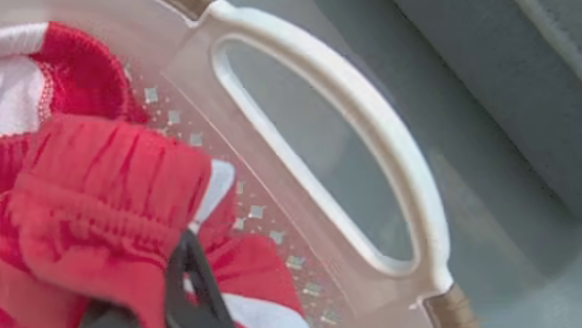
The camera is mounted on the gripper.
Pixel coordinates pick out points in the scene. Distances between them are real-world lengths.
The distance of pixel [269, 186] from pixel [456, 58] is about 23.2 centimetres.
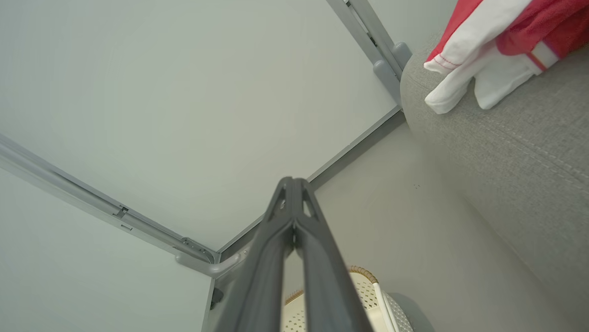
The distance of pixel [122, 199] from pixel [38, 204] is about 24.8 centimetres.
